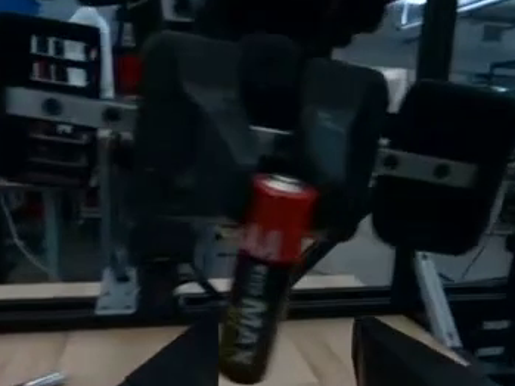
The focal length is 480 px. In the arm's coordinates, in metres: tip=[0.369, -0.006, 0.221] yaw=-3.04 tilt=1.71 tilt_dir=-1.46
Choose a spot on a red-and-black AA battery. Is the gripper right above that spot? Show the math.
Red-and-black AA battery: at (276, 229)
Where the gripper would land: (289, 339)
Gap right in the image ≈ -0.005 m
Gap up in the image ≈ -0.002 m
Image right, in the arm's axes = (cos(yaw), sin(yaw)) = (cos(-3.04), sin(-3.04)) = (-0.995, -0.101)
Image up, in the arm's axes = (-sin(yaw), cos(yaw)) = (0.101, -0.995)
Move = gap right · image right + gap up · image up = -0.005 · (-0.995, -0.101) + (-0.002) · (0.101, -0.995) = (0.005, 0.002) m
Goal = tip + move = (0.369, -0.006) + (0.005, 0.002) = (0.374, -0.004) m
Length of the move = √(0.005² + 0.002²) = 0.005 m
Lined up (within 0.02 m)? 0.005 < 0.02, so yes
